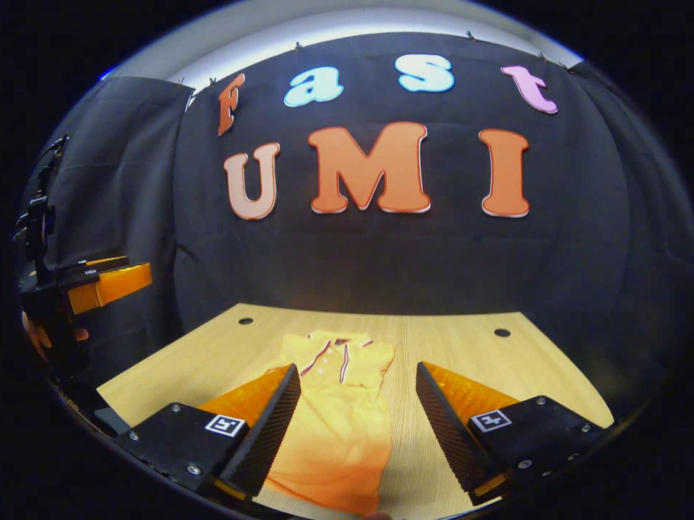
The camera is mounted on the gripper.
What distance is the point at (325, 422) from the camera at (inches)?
About 11.3 in.
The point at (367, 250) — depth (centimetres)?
Estimated at 70.8 cm.
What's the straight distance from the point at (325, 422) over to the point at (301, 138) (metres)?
Roughly 0.831 m.
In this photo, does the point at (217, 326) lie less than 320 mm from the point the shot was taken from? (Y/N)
N.
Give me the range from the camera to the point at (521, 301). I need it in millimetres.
The depth is 626 mm.
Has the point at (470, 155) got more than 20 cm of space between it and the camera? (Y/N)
Y.
